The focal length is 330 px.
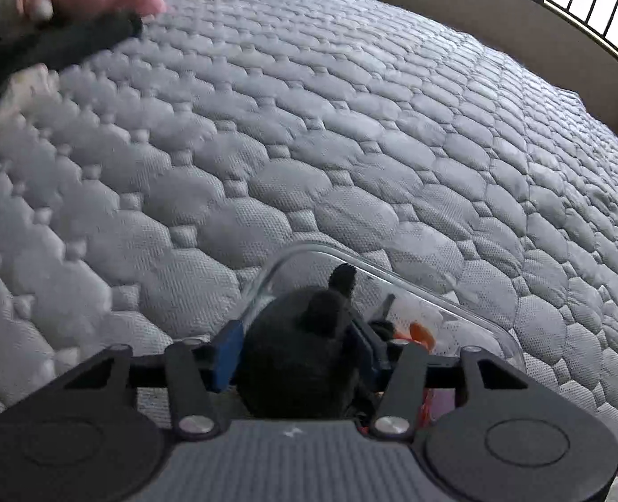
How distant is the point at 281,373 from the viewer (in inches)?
5.22

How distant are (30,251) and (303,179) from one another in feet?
0.894

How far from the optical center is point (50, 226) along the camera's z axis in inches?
9.54

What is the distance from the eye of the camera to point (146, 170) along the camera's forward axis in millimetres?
297

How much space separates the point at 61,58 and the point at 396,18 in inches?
33.75

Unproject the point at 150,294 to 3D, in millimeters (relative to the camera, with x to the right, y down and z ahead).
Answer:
(-118, 33, 228)

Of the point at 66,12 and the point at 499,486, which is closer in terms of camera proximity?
the point at 499,486

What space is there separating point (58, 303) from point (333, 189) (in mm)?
266

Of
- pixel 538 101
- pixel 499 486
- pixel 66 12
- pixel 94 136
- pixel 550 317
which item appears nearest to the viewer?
pixel 499 486

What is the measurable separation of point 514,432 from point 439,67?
0.706m

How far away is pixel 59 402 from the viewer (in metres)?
0.051

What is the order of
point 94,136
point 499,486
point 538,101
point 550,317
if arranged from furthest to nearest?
point 538,101
point 94,136
point 550,317
point 499,486

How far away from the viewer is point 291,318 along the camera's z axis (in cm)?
14.5

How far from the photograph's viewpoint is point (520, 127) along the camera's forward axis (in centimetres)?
49.4

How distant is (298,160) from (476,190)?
21.2 centimetres

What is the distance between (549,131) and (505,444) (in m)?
0.722

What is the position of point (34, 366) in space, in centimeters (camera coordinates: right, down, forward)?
(-20.4, 8.8, 17.4)

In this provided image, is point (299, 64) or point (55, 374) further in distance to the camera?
point (299, 64)

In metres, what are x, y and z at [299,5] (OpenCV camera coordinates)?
(-0.016, -0.662, 0.718)

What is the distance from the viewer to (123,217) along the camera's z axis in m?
0.262

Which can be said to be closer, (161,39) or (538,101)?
(161,39)

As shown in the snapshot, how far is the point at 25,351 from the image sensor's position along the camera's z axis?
0.178 m

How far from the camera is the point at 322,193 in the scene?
310 millimetres
